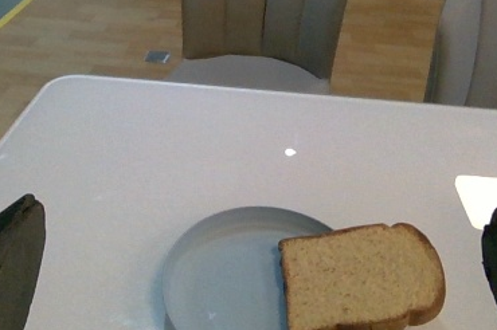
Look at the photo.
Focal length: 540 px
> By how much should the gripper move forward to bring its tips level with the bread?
0.26 m.
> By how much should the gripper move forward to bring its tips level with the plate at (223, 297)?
0.27 m.
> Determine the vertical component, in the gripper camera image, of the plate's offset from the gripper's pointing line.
0.34 m down.
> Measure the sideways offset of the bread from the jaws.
0.12 m to the right.
